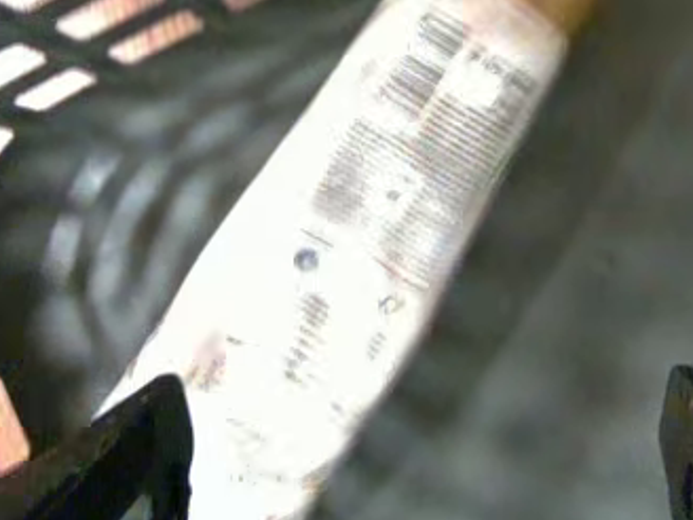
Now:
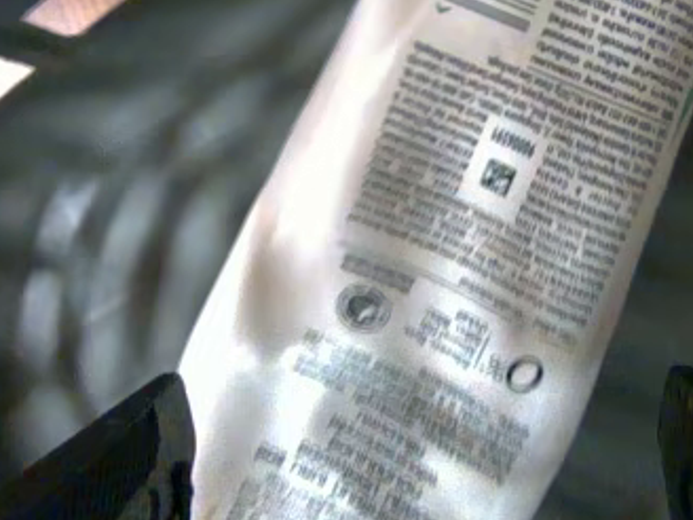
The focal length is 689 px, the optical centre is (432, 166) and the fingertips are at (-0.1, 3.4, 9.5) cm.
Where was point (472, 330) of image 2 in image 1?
[365, 278]
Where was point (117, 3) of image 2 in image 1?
[164, 47]
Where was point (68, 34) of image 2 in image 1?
[127, 61]
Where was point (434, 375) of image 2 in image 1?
[339, 301]
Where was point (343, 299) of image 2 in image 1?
[296, 254]
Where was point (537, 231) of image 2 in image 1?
[409, 227]
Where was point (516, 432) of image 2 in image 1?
[380, 337]
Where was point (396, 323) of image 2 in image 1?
[323, 270]
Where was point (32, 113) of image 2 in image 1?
[85, 105]
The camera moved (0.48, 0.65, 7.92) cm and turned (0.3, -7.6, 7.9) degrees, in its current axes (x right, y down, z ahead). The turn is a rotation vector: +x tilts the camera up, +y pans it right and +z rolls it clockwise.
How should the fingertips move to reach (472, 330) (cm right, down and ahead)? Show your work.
Same point in image 1: (365, 278)
Lens distortion: small
Corrected for the turn = (365, 278) rotated by (-0.3, 7.6, -7.9) degrees = (473, 283)
Parallax in y = 283 − 330 = -47 px
Pixels from centre = 283 − 166 = 117 px
Depth = (focal length × move down − pixels from centre × move ahead) / parallax = (689 × 0.65 − 117 × 7.92) / (-47) = (447.85 − 926.64) / (-47) = -478.79 / (-47) = 10.2 cm
Right of the camera = (x − centre x) × depth / focal length = (472 − 432) × 10.2 / 689 = 0.6 cm
Down from the camera = (y − centre y) × depth / focal length = (330 − 166) × 10.2 / 689 = 2.4 cm
Offset = (right, down, depth) − fingertips = (0.6, 2.4, 10.2) − (-0.1, 3.4, 9.5) = (0.7, -1.0, 0.7) cm
Between the fingers? maybe
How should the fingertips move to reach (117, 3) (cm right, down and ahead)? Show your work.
Same point in image 1: (164, 47)
Lens distortion: small
Corrected for the turn = (164, 47) rotated by (-0.3, 7.6, -7.9) degrees = (252, 86)
Parallax in x = 252 − 117 = 135 px
Pixels from centre = 252 − 432 = -180 px
Depth = (focal length × move right − pixels from centre × move ahead) / parallax = (689 × 0.48 − (-180) × 7.92) / 135 = (330.72 − (-1425.6)) / 135 = 1756.32 / 135 = 13.0 cm
Right of the camera = (x − centre x) × depth / focal length = (117 − 432) × 13.0 / 689 = -5.9 cm
Down from the camera = (y − centre y) × depth / focal length = (3 − 166) × 13.0 / 689 = -3.1 cm
Offset = (right, down, depth) − fingertips = (-5.9, -3.1, 13.0) − (-0.1, 3.4, 9.5) = (-5.8, -6.5, 3.5) cm
Between the fingers? no
